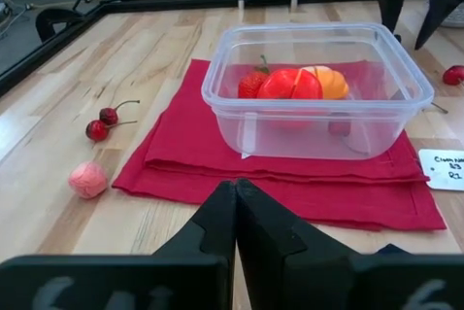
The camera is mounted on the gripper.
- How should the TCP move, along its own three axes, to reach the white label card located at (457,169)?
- 201 mm to the right, 57 mm down, 138 mm forward
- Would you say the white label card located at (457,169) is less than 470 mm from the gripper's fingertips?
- yep
